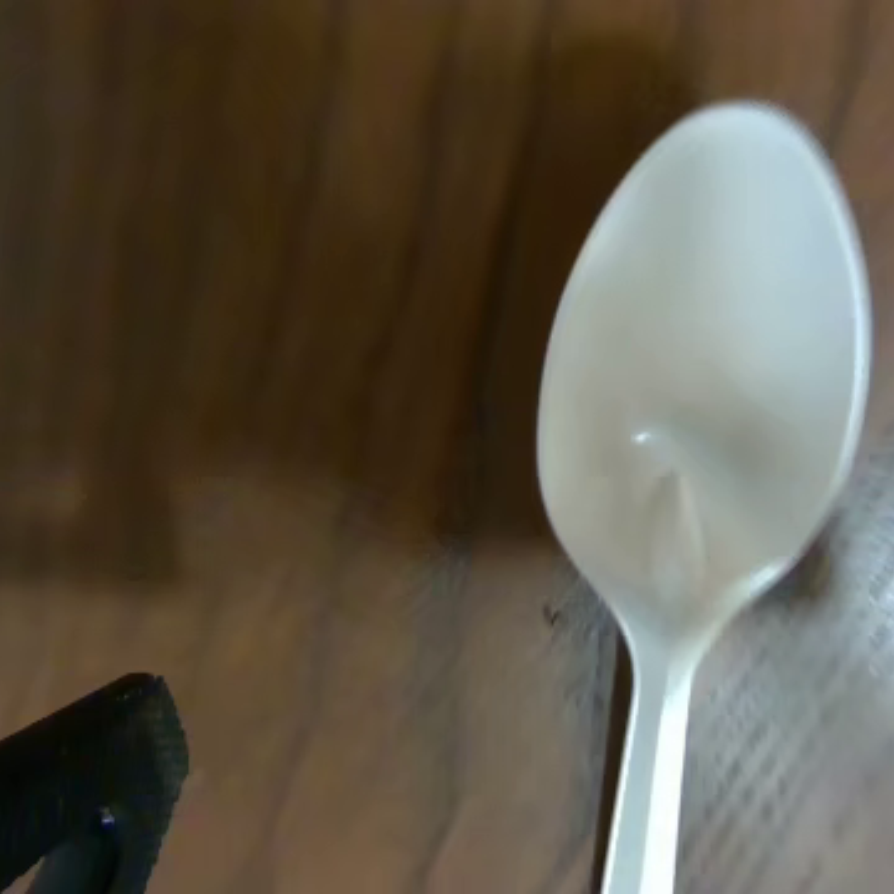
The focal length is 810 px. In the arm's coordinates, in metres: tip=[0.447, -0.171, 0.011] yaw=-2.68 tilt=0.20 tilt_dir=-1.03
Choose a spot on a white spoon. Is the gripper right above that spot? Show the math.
White spoon: pixel (708, 351)
Where the gripper would land: (546, 653)
Gap right in the image ≈ 0.020 m
Gap up in the image ≈ 0.044 m
Image right, in the arm's axes = (cos(yaw), sin(yaw)) = (cos(-2.68), sin(-2.68)) = (-0.895, -0.445)
Image up, in the arm's axes = (-sin(yaw), cos(yaw)) = (0.445, -0.895)
Move = gap right × image right + gap up × image up = 0.020 × (-0.895, -0.445) + 0.044 × (0.445, -0.895) = (0.002, -0.048) m
New position = tip + move = (0.447, -0.171) + (0.002, -0.048) = (0.449, -0.219) m
Distance to move = √(0.002² + (-0.048)²) = 0.048 m
Lined up (within 0.02 m)? 0.048 ≥ 0.02, so no
